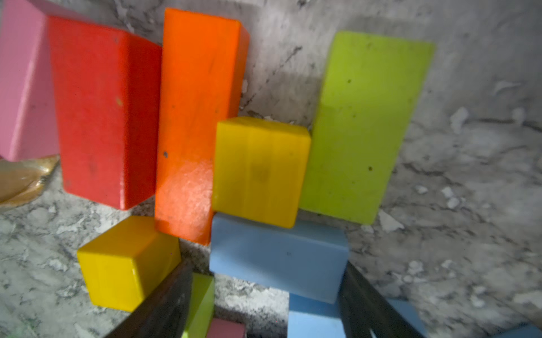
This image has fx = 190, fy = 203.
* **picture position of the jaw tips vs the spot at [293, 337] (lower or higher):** higher
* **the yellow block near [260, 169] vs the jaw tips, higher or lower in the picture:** higher
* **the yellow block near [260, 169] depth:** 2.4 inches
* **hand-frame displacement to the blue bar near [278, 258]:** 0.2 inches to the right, then 0.6 inches up, then 0.2 inches back
